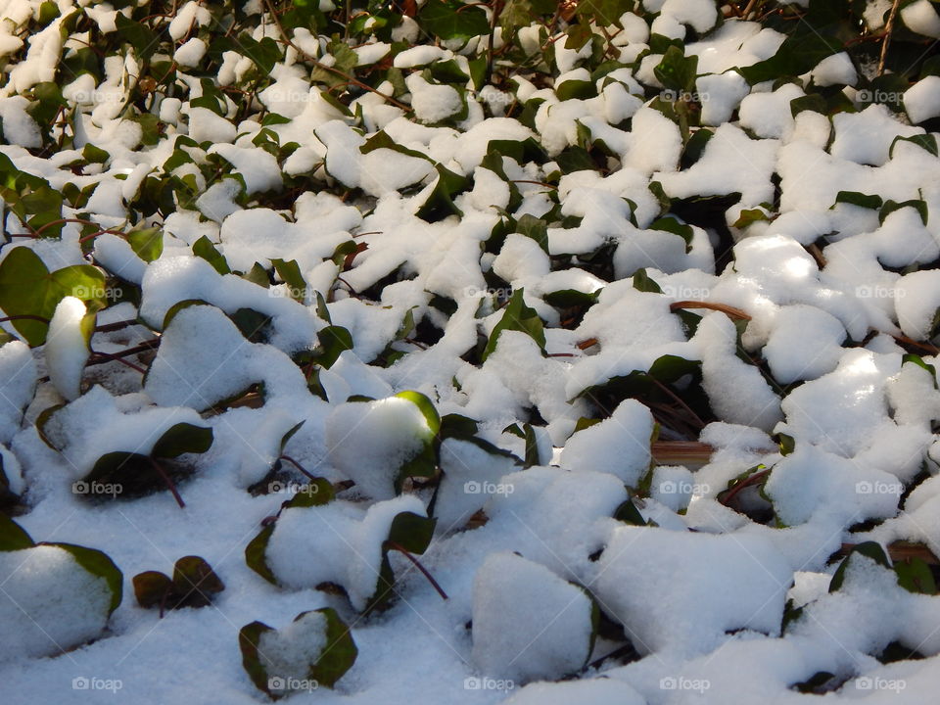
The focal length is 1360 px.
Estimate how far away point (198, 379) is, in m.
0.87
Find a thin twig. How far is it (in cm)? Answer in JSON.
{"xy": [419, 568], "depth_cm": 75.5}
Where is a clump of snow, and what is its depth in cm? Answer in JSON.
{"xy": [701, 590], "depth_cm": 69.9}
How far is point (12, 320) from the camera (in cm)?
90.1
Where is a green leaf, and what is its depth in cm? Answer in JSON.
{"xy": [316, 669], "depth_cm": 67.5}
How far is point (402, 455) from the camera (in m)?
0.78
